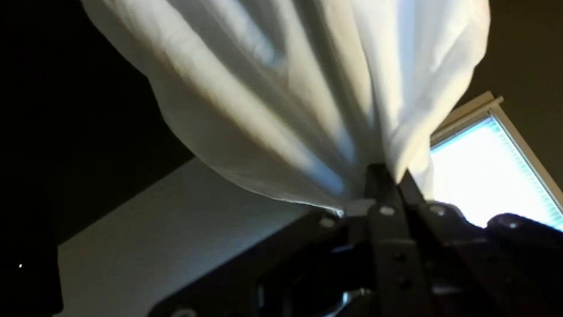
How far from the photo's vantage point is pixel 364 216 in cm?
12.9

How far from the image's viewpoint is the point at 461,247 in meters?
0.100

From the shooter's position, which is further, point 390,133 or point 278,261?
point 390,133

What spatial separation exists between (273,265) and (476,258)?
0.047 meters

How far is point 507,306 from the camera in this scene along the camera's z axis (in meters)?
0.079

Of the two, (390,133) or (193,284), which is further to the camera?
(390,133)

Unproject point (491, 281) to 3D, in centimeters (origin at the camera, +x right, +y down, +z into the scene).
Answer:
(4.4, 2.6, 8.8)

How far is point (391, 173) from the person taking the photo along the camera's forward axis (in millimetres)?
155

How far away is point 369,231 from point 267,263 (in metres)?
0.032

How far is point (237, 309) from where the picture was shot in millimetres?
90

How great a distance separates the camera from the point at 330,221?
122mm

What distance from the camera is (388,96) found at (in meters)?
0.152

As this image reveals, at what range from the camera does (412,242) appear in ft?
0.343

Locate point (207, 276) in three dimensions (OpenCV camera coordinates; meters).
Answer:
(-0.017, 0.027, 0.099)

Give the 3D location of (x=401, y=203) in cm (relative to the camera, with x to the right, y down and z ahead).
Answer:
(3.9, 1.5, 13.6)

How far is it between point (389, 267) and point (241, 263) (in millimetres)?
35

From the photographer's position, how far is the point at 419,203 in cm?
13.3

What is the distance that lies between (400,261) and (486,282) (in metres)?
0.018

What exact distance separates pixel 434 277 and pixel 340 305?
0.096 feet

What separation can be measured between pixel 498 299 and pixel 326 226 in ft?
0.159
